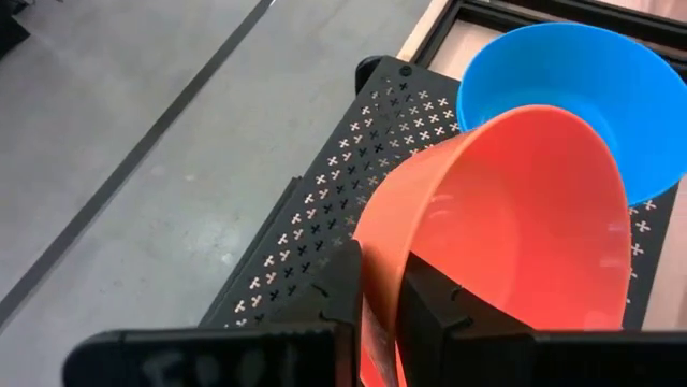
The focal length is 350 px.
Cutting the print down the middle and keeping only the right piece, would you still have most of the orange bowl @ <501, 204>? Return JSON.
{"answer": "yes"}
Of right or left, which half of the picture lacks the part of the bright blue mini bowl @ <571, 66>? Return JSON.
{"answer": "left"}
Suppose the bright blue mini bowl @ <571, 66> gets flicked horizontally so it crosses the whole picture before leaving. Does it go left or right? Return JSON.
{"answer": "left"}
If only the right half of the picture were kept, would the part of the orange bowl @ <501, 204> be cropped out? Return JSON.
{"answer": "no"}
